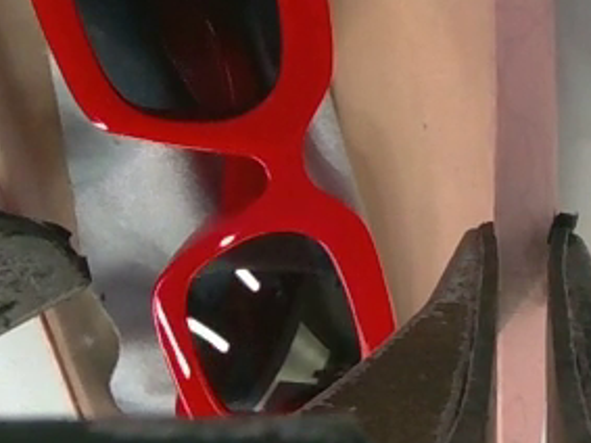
The spot at pixel (x=399, y=82) is at a depth of 159 millimetres.
Depth comparison of the spot at pixel (x=583, y=431) and the spot at pixel (x=335, y=109): the farther is the spot at pixel (x=335, y=109).
The spot at pixel (x=322, y=36) appears at a camera distance of 160 millimetres.
